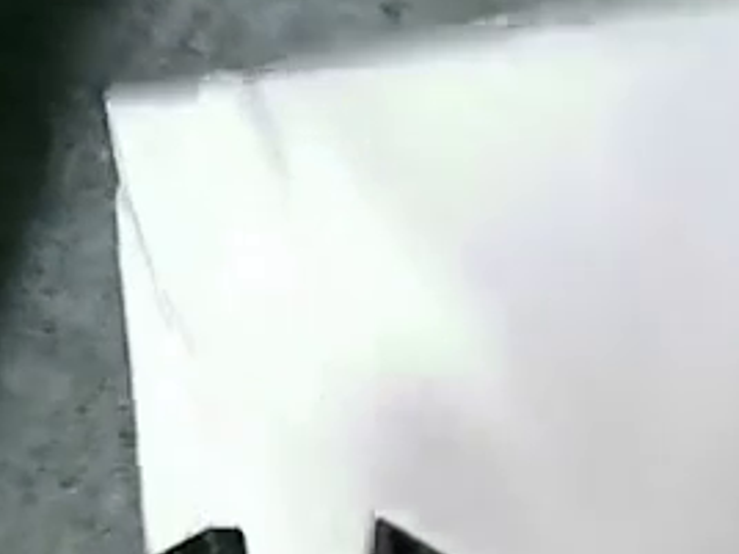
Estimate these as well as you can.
[INFO] camera depth of the point at x=329, y=343 (centimeters): 17.1
[INFO] the point at x=641, y=475 camera depth (centimeters): 17.6
[INFO] lens-to-point at x=216, y=329 distance (centimeters): 17.0
[INFO] 3D distance between the point at x=641, y=475 and the point at x=4, y=296 (centimeters): 9.1
[INFO] the point at x=4, y=296 depth (centimeters): 16.4
[INFO] sensor-to-point at x=412, y=125 distance (centimeters): 16.9
[INFO] Euclidean the point at x=500, y=26–the point at x=412, y=125 (centimeters): 1.7
